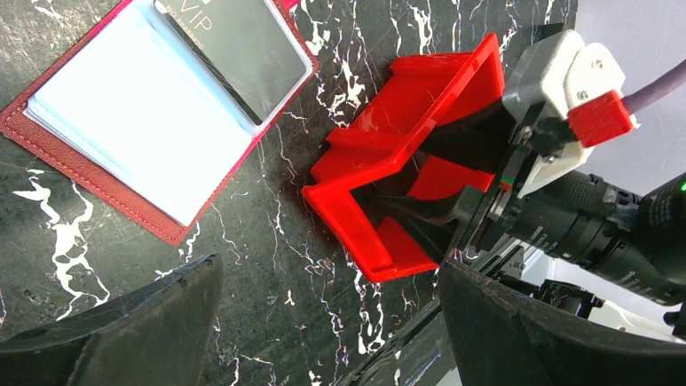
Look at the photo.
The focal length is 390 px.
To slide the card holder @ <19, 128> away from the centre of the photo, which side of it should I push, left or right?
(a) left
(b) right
b
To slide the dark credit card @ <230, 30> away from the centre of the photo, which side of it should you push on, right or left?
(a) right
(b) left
a
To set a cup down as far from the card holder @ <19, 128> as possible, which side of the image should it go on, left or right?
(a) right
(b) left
a
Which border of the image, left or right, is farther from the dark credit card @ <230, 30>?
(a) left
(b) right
b
